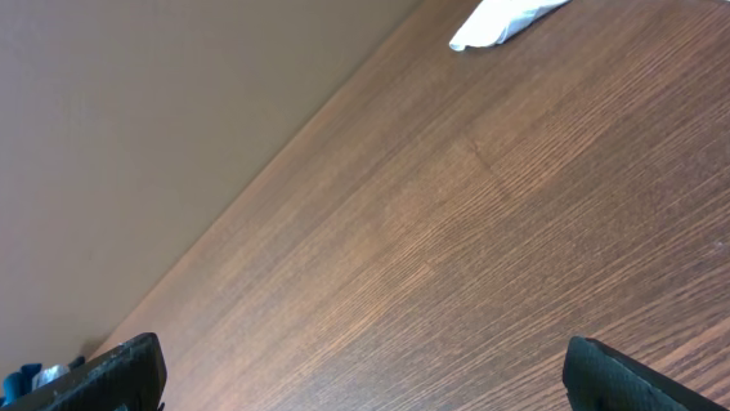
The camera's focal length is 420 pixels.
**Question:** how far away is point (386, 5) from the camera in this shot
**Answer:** About 55.1 cm.

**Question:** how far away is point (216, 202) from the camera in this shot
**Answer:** About 66.1 cm.

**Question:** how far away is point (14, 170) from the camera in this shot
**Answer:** About 54.6 cm.

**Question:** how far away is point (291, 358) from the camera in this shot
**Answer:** About 35.5 cm.

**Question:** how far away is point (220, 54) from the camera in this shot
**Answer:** About 52.9 cm.

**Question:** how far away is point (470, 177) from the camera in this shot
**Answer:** About 31.5 cm.

